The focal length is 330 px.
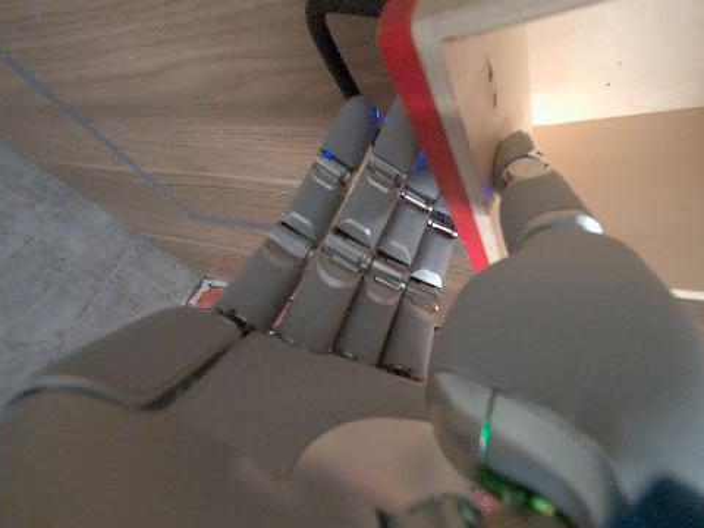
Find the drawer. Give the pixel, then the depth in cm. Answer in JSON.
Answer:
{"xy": [651, 147], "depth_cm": 13.6}

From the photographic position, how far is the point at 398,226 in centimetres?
11.8

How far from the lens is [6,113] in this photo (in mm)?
437

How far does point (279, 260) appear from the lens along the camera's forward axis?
0.353 feet

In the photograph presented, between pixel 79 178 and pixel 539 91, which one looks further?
pixel 79 178

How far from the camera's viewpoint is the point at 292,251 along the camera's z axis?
0.110 meters

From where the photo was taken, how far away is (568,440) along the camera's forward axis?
4.0cm

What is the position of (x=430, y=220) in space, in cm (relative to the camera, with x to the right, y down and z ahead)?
(3.1, -1.5, 12.4)

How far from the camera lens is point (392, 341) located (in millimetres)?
115

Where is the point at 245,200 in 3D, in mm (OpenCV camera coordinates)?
(-119, -68, 399)

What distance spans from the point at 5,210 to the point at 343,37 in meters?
0.594

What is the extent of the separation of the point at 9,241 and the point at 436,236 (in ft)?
2.185

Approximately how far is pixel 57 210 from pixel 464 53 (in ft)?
2.281

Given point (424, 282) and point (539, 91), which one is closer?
point (424, 282)

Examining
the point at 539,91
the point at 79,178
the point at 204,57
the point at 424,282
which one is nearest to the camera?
the point at 424,282

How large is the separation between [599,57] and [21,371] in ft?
2.572

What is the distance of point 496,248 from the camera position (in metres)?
0.116

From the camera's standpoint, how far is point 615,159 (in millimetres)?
141
